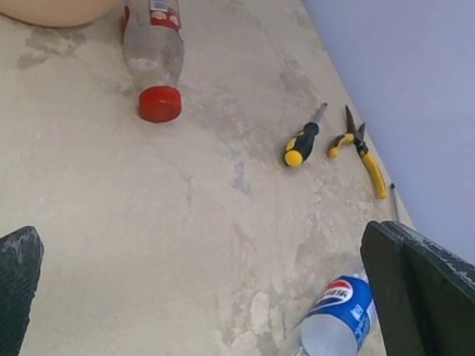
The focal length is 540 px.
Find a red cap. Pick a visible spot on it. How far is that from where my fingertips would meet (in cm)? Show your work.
Where the fingertips would meet: at (211, 232), depth: about 14.8 cm
Red cap: at (159, 100), depth: about 50.8 cm
Forward = object depth - fingertip depth = 50.8 - 14.8 = 36.0 cm
Right of the fingertips: about -6.8 cm
Down from the fingertips: about -6.5 cm
Total distance = sqrt(forward^2 + right^2 + down^2) = sqrt(36.0^2 + (-6.8)^2 + (-6.5)^2) = 37.2 cm
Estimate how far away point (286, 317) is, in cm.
52.4
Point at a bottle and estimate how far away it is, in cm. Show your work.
Location: (152, 41)
Opposite edges: (124, 54), (183, 54)
Size in pixels = 183 - 124 = 59 px
Actual size: about 6.0 cm
Distance = focal length * actual size / size in pixels = 540 * 6.0 / 59 = 54.9 cm
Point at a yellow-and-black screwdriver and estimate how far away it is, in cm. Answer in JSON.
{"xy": [301, 144], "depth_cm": 65.6}
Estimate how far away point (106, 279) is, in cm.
40.8
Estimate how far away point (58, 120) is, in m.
0.453
